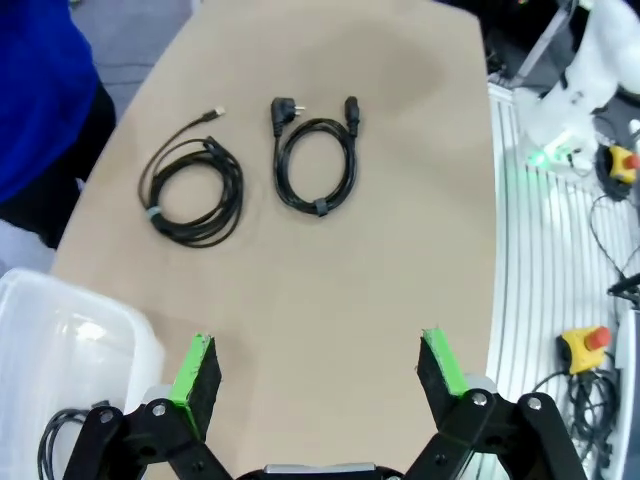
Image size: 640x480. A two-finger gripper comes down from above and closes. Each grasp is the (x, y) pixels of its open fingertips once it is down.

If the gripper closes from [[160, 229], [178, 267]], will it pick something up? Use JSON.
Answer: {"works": false, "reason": "finger_hits_object"}

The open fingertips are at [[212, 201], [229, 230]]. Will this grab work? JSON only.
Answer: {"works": true}

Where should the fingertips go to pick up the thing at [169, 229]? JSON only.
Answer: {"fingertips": [[215, 182], [247, 166]]}

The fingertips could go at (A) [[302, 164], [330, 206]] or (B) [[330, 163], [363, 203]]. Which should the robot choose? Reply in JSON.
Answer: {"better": "B", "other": "too_narrow"}

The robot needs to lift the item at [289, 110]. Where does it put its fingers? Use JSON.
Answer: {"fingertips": [[258, 122], [312, 142]]}

